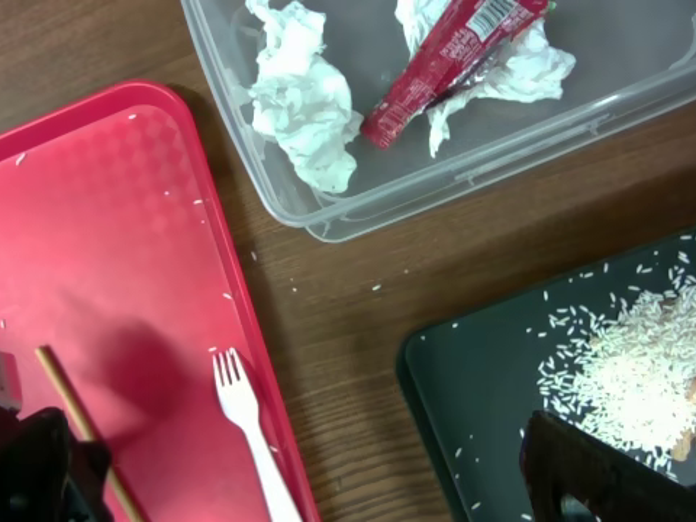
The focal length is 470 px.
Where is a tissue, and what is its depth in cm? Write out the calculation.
Pixel: (305, 118)
Endpoints: (251, 97), (350, 95)
Size in pixels = sqrt((350 - 251)^2 + (97 - 95)^2) = 99 px
Actual size: about 6.3 cm
Depth = focal length * actual size / size in pixels = 470 * 6.3 / 99 = 29.9 cm
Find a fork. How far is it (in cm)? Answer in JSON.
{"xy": [234, 386], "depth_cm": 33.1}
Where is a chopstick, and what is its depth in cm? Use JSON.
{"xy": [76, 405], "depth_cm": 35.3}
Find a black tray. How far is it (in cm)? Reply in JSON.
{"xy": [469, 376], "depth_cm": 31.4}
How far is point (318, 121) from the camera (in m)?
0.294
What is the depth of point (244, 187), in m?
0.346
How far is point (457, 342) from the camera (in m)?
0.316
